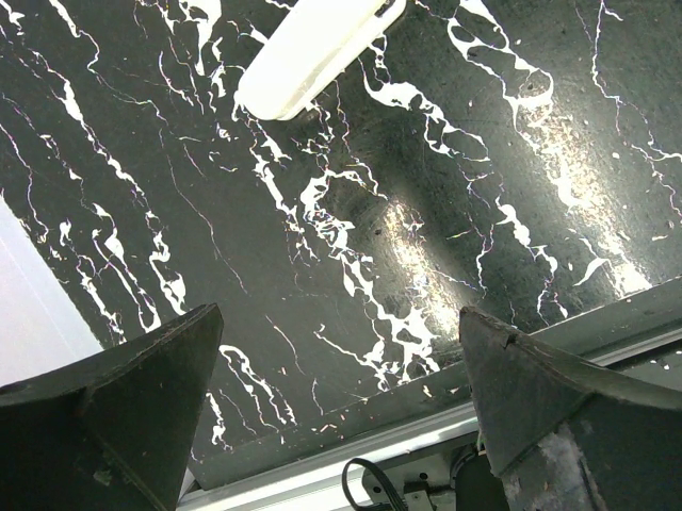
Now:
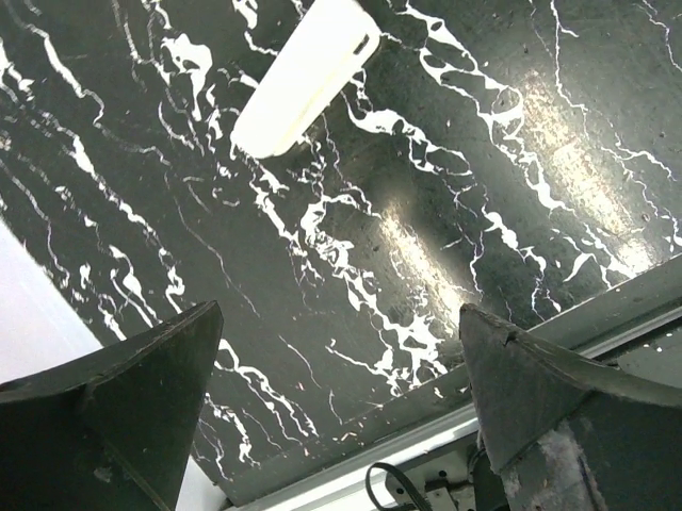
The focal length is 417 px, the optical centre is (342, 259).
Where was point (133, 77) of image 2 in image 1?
[134, 21]
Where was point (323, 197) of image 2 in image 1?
[327, 171]
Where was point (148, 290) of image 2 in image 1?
[131, 254]
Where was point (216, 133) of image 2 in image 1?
[219, 91]
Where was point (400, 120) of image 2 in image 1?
[418, 95]
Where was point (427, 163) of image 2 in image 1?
[443, 145]
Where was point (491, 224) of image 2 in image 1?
[504, 217]
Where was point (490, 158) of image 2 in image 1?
[511, 145]
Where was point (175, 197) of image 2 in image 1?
[168, 157]
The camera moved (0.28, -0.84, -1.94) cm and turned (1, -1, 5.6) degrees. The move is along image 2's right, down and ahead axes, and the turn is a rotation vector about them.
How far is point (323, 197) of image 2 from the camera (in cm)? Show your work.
Same point in image 1: (327, 171)
Lens distortion: small
Corrected for the turn = (327, 171) rotated by (-1, 1, -5.6) degrees = (326, 180)
Disparity in y = 180 - 197 = -17 px
Pixels from centre = 180 - 259 = -79 px
Depth = (focal length * move down - pixels from centre * move ahead) / disparity = (417 * (-0.84) - (-79) * (-1.94)) / (-17) = (-350.28 - 153.26) / (-17) = -503.54 / (-17) = 29.6 cm
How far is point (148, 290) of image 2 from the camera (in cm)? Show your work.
Same point in image 1: (131, 254)
Lens distortion: small
Corrected for the turn = (131, 254) rotated by (-1, 1, -5.6) degrees = (141, 281)
Disparity in y = 281 - 290 = -9 px, too small to triangulate
Depth by eye ≈ 35.0 cm
